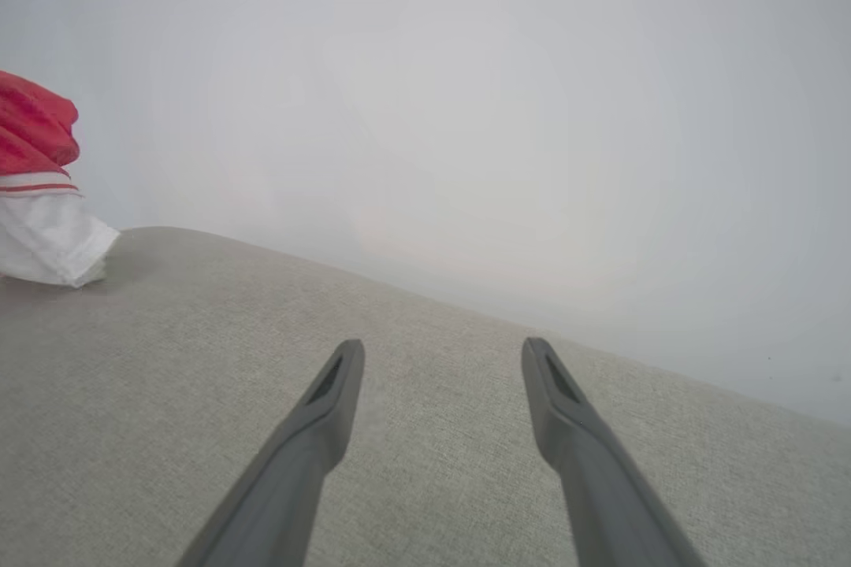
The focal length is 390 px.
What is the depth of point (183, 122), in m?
0.631
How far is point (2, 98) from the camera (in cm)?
31.0
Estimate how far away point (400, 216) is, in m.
0.524
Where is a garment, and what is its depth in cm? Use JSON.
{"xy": [2, 196], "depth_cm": 31.2}
